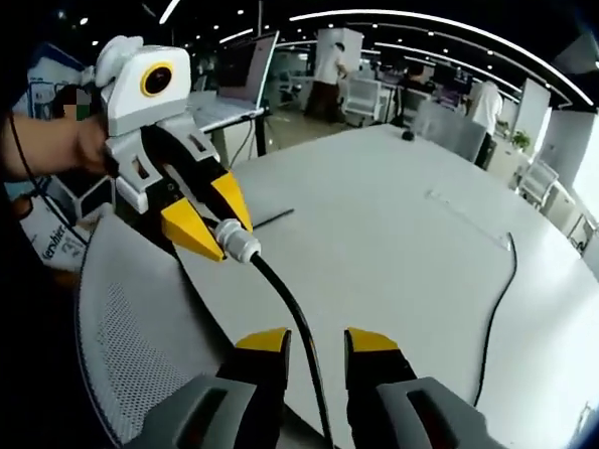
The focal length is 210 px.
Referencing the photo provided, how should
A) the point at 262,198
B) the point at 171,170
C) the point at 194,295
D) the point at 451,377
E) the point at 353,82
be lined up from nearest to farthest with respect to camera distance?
the point at 171,170, the point at 451,377, the point at 194,295, the point at 262,198, the point at 353,82

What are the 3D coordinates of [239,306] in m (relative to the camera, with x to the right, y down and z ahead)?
(-0.086, 0.116, 0.278)

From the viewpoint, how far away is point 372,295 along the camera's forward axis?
29.6cm

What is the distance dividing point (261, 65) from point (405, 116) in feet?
7.55

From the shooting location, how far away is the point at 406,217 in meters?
0.43

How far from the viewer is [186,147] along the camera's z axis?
14.0 centimetres

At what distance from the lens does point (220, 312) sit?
0.27 m

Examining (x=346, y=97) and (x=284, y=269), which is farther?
(x=346, y=97)

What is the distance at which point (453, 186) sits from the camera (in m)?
0.57

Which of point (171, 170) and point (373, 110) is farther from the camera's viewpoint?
point (373, 110)

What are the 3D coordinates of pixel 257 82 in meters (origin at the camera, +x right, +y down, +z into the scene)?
(-0.120, -0.389, 0.481)

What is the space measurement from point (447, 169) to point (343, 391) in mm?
819

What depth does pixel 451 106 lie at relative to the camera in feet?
7.19

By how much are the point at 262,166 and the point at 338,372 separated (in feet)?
1.72

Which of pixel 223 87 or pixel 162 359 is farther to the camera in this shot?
pixel 223 87

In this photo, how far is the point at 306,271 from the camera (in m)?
0.33

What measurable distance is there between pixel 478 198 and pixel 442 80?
3001mm

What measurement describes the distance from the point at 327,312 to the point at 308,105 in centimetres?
382.1

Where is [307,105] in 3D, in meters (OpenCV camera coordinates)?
(0.123, -2.146, 3.407)

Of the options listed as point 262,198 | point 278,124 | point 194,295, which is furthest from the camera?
point 278,124

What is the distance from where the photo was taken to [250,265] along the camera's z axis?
33.3 centimetres

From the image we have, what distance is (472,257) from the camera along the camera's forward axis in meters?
0.35

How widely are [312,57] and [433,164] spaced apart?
5.04 meters
